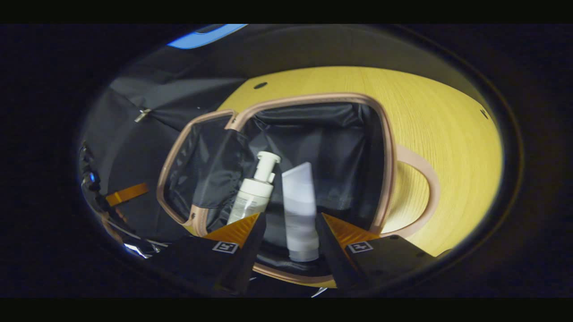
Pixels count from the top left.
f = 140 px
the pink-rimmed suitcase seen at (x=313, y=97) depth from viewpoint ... 181 mm
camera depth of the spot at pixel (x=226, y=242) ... 81 mm
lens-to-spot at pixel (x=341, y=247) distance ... 75 mm
